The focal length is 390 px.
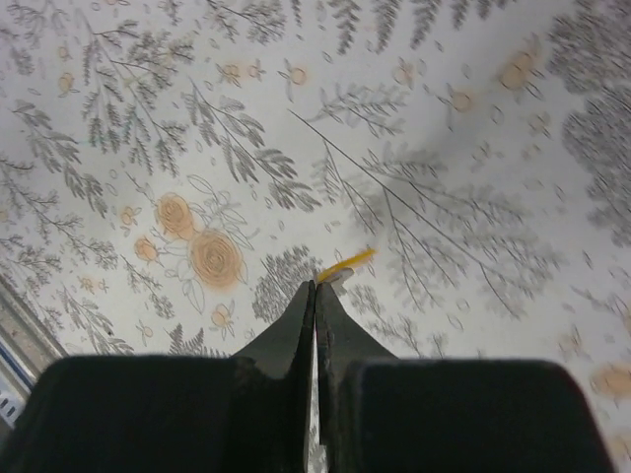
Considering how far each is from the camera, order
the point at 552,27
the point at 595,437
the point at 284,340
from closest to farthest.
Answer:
1. the point at 595,437
2. the point at 284,340
3. the point at 552,27

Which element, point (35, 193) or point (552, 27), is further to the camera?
point (35, 193)

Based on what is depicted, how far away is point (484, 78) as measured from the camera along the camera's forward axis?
185 mm

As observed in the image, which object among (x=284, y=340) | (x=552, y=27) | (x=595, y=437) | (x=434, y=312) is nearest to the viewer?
(x=595, y=437)

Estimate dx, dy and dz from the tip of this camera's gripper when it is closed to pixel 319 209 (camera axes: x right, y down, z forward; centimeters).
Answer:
(0.1, -3.7, 7.7)

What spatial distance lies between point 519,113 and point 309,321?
0.499 ft

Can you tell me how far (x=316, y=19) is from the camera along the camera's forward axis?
0.202m

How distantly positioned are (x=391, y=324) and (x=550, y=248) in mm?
94

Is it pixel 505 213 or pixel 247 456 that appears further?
pixel 505 213

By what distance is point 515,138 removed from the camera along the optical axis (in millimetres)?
187

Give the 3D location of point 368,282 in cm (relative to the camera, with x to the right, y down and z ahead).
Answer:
(2.9, 2.4, 22.8)

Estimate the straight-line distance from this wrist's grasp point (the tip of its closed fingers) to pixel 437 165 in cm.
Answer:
10.0

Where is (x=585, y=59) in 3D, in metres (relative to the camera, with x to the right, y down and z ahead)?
(0.119, -0.081, 0.171)

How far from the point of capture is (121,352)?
1.010 ft

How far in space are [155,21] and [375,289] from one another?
20.9 cm

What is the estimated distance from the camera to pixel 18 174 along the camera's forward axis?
0.979 ft

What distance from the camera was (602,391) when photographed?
201mm

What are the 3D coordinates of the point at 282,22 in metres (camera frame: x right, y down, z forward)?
(-0.020, -0.119, 0.208)

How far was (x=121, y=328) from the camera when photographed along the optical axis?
30.2 centimetres

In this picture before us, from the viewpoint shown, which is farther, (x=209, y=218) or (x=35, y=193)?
(x=35, y=193)

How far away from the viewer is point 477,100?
18.8 cm

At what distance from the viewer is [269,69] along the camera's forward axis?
0.217m

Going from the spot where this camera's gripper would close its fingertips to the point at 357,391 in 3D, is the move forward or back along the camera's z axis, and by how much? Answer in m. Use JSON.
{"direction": "back", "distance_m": 0.115}

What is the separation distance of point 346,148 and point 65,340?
0.292 meters

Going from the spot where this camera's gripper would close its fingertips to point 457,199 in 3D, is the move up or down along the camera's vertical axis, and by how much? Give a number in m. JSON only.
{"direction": "up", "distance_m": 0.040}

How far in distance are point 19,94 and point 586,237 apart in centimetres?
37.7

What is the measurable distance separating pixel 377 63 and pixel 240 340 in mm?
194
